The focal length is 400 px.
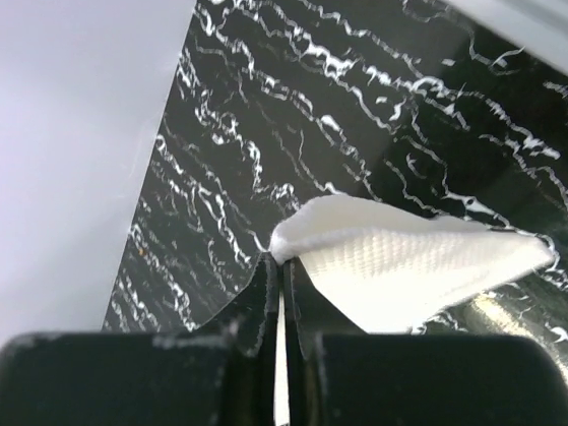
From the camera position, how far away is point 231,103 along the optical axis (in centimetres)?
52.9

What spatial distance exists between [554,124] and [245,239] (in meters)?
0.38

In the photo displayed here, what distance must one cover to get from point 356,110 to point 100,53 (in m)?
0.34

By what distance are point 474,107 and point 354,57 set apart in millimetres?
130

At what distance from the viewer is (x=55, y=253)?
2.318ft

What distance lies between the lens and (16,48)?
44.2 centimetres

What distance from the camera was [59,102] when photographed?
0.52 m

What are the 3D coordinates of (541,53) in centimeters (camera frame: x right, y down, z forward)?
(19.1, -11.9, 29.0)

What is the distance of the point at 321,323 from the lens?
83 millimetres

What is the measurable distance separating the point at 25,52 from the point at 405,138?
43.3cm

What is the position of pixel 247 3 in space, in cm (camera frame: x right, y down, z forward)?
(-4.4, -25.5, 47.9)

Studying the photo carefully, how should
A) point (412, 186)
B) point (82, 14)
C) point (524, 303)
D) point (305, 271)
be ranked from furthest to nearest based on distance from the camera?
point (82, 14)
point (412, 186)
point (524, 303)
point (305, 271)

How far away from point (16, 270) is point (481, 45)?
0.75 metres

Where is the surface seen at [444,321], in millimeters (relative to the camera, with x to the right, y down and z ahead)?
(154, 104, 380)

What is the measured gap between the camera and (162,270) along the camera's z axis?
0.73 metres

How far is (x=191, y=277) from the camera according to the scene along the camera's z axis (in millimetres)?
670

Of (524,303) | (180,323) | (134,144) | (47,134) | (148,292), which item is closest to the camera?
(524,303)

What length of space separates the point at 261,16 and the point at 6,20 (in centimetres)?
27.4

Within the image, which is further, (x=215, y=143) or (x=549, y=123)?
(x=215, y=143)

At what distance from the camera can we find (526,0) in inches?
11.37

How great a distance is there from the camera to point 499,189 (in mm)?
326

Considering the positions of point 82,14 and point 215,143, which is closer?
point 82,14

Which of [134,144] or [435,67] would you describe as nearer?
[435,67]
